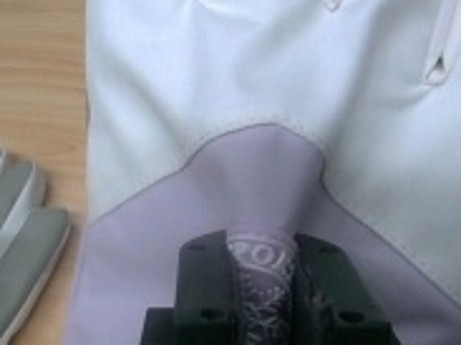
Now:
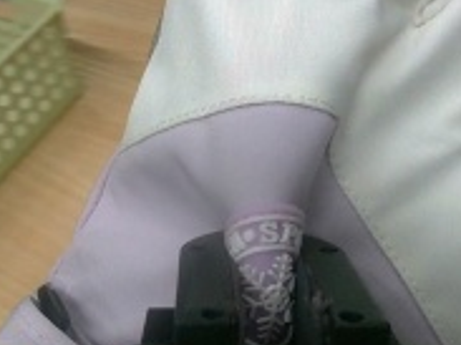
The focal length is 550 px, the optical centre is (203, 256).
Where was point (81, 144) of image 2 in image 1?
out of view
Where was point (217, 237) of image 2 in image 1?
moved
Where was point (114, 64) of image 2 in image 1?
out of view
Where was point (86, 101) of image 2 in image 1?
out of view
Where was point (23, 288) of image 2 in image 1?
out of view
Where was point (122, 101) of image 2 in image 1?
out of view
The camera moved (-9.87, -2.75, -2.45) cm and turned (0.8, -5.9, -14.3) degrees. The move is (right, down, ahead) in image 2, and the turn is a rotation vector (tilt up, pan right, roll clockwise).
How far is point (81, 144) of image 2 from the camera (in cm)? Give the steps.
Match in image 1: out of view, so can't triangulate
Estimated depth ≈ 43.7 cm
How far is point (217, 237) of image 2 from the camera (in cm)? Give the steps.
Match in image 1: it moved, so can't triangulate
Estimated depth ≈ 10.9 cm
